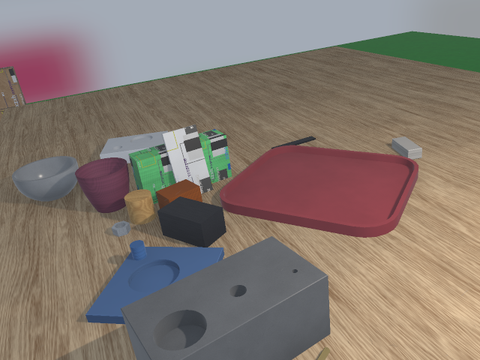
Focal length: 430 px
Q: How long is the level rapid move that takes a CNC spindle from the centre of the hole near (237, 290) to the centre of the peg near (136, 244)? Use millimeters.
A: ~183 millimeters
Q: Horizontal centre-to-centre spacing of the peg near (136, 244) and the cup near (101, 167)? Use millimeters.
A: ~169 millimeters
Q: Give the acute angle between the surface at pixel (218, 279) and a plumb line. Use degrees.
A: ~90°
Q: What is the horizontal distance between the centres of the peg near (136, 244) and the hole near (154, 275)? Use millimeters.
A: ~43 millimeters
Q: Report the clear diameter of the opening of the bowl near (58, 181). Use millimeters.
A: ~84 millimeters
